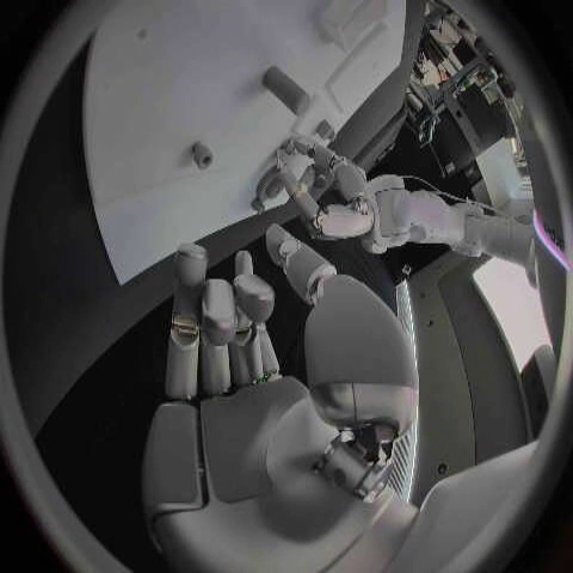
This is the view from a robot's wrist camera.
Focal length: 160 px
Give me the range from the camera to the point at x=371, y=267.
Options: 5.77 metres | 1.69 metres | 3.83 metres | 2.54 metres
Answer: 1.69 metres
Work out which of the point at x=188, y=199 and the point at x=197, y=225 is closer to the camera.
Options: the point at x=197, y=225 | the point at x=188, y=199
Answer: the point at x=188, y=199
If you measured from the camera, how much farther would the point at x=356, y=257 be than the point at x=325, y=250?
Options: 0.56 metres | 0.12 metres | 0.06 metres | 0.26 metres
Answer: 0.26 metres
Find the distance between the point at x=146, y=248 and the camera.
Options: 0.29 metres | 0.14 metres | 0.06 metres | 0.03 metres
Answer: 0.14 metres
Tell me the distance from the viewpoint to the point at x=343, y=264.
Options: 2.62 metres | 1.37 metres | 5.02 metres
Answer: 1.37 metres
How far is the point at x=343, y=264 located from the point at x=356, y=257?
Options: 0.54 metres | 0.30 metres
Answer: 0.30 metres
